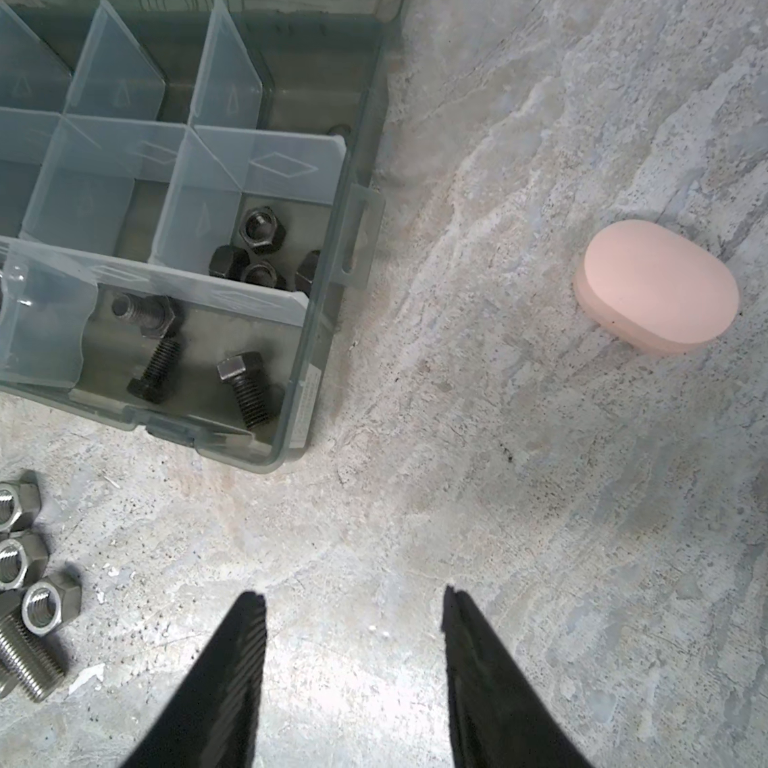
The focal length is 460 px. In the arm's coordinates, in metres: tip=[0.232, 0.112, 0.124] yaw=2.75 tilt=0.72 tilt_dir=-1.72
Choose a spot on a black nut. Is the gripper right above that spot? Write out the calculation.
Black nut: at (230, 259)
Going straight down, the gripper lands at: (397, 534)
Error right in the image ≈ -0.078 m
Error up in the image ≈ 0.124 m
Image right, in the arm's axes = (cos(yaw), sin(yaw)) = (cos(2.75), sin(2.75)) = (-0.924, 0.382)
Image up, in the arm's axes = (-sin(yaw), cos(yaw)) = (-0.382, -0.924)
Move = error right * image right + error up * image up = -0.078 * (-0.924, 0.382) + 0.124 * (-0.382, -0.924) = (0.025, -0.144) m
Goal = tip + move = (0.232, 0.112) + (0.025, -0.144) = (0.257, -0.032) m
Distance to move = sqrt(0.025^2 + (-0.144)^2) = 0.146 m
Lined up (within 0.02 m)? 0.146 >= 0.02, so no
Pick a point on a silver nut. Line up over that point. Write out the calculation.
Silver nut: at (13, 496)
Going straight down, the gripper lands at: (397, 534)
Error right in the image ≈ -0.202 m
Error up in the image ≈ 0.015 m
Image right, in the arm's axes = (cos(yaw), sin(yaw)) = (cos(2.75), sin(2.75)) = (-0.924, 0.382)
Image up, in the arm's axes = (-sin(yaw), cos(yaw)) = (-0.382, -0.924)
Move = error right * image right + error up * image up = -0.202 * (-0.924, 0.382) + 0.015 * (-0.382, -0.924) = (0.181, -0.091) m
Goal = tip + move = (0.232, 0.112) + (0.181, -0.091) = (0.413, 0.021) m
Distance to move = sqrt(0.181^2 + (-0.091)^2) = 0.203 m
Already lined up (within 0.02 m)? 0.203 >= 0.02, so no
